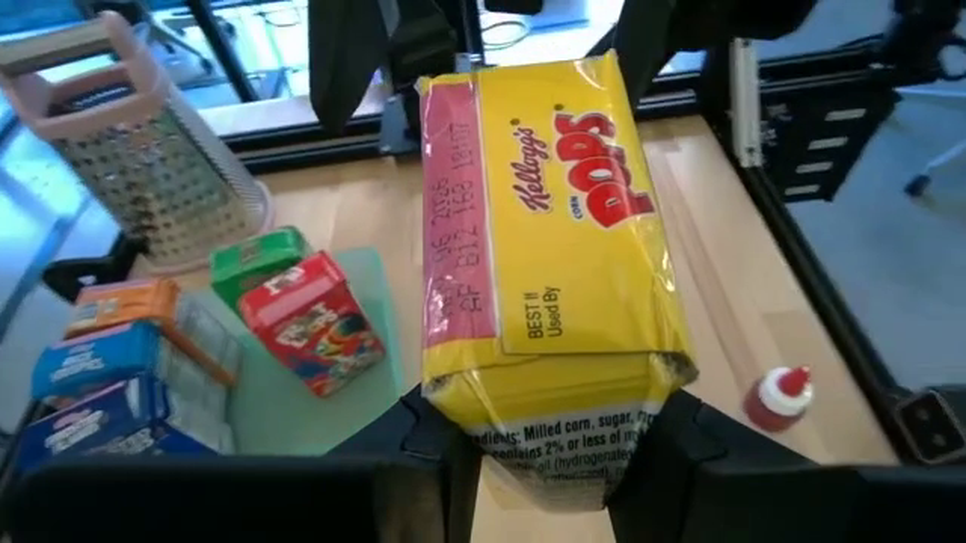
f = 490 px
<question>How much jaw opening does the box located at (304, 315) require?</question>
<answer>about 7.1 cm</answer>
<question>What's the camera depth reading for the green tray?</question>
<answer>about 43.3 cm</answer>
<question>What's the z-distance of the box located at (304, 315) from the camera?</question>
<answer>about 36.3 cm</answer>
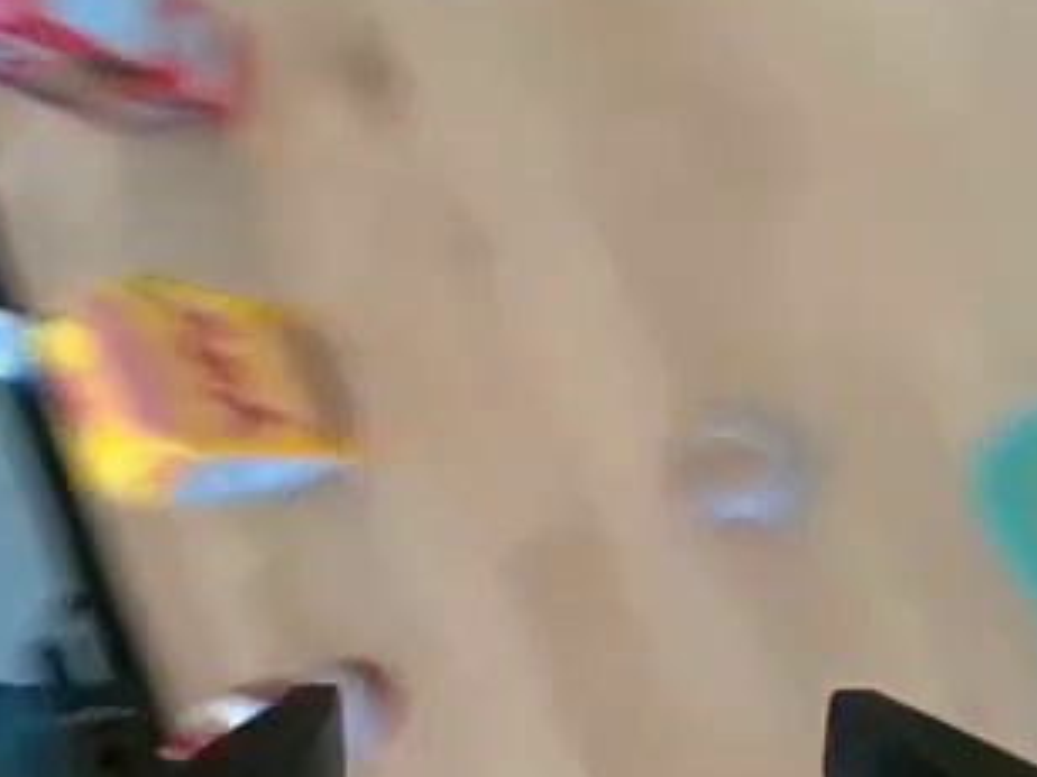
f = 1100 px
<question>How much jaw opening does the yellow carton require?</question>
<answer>about 8.3 cm</answer>
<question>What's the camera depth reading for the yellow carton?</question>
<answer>about 38.4 cm</answer>
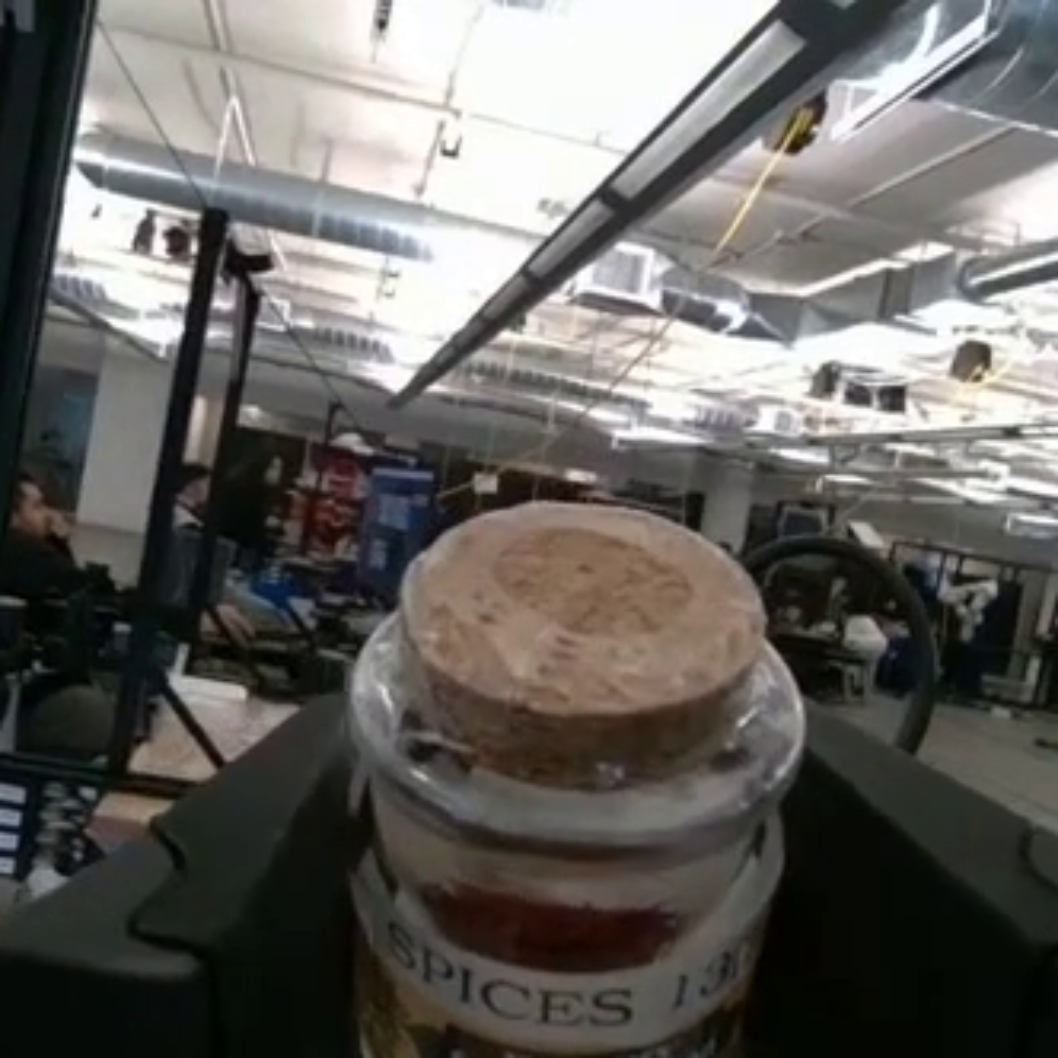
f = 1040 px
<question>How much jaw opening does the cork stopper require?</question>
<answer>about 2.9 cm</answer>
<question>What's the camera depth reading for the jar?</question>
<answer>about 8.2 cm</answer>
